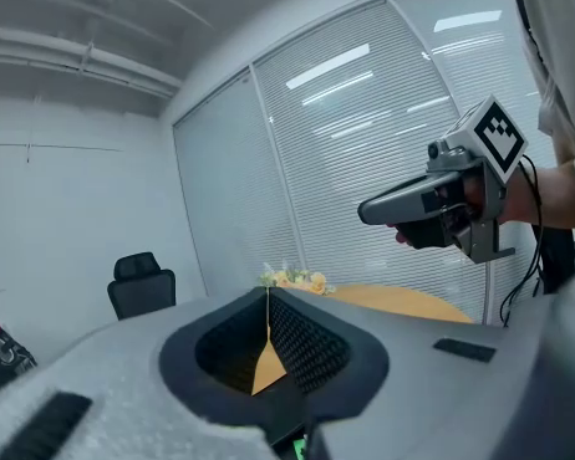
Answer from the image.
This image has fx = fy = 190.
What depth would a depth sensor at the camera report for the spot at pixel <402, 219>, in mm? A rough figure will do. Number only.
156
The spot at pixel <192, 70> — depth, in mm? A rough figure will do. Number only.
1314
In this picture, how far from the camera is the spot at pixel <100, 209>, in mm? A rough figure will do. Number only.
1131
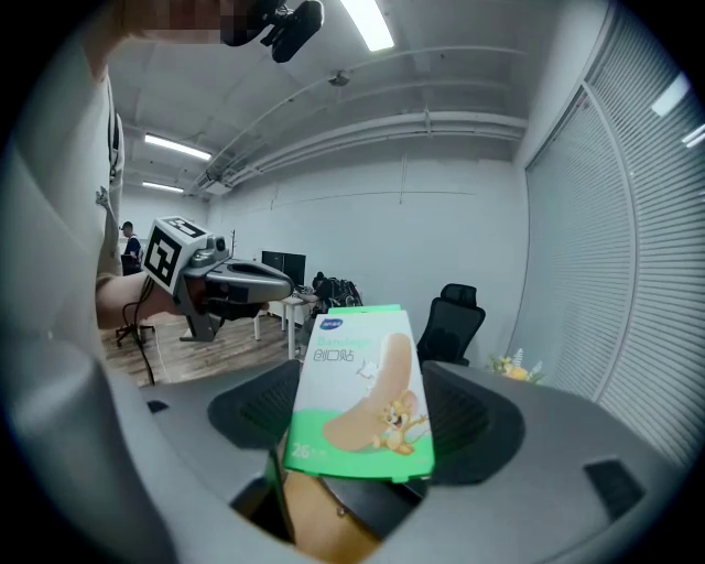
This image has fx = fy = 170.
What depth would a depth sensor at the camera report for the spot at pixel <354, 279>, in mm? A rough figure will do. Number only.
2179
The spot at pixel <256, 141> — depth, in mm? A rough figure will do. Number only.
2289
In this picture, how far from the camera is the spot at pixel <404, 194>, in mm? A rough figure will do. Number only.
1825
